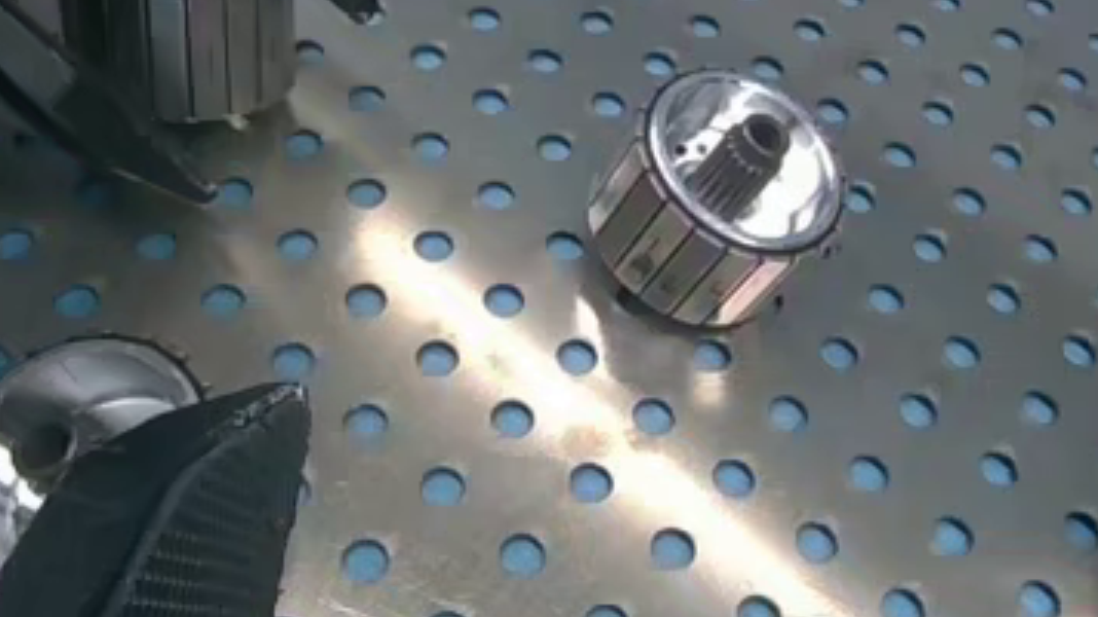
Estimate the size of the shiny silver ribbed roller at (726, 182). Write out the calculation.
Actual size ≈ 4.5 cm
Edges: (623, 286), (801, 108)
Apparent size = √((801 − 623)² + (286 − 108)²) = 252 px
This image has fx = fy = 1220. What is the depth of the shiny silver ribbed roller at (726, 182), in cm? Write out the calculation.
Distance = focal length × actual size ÷ apparent size = 1220 × 4.5 ÷ 252 = 21.8 cm
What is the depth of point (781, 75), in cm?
27.6
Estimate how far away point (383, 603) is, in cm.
19.4
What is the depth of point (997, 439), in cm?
23.3
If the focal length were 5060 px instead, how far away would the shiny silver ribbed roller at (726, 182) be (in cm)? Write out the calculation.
Distance = focal length × actual size ÷ apparent size = 5060 × 4.5 ÷ 252 = 90.4 cm
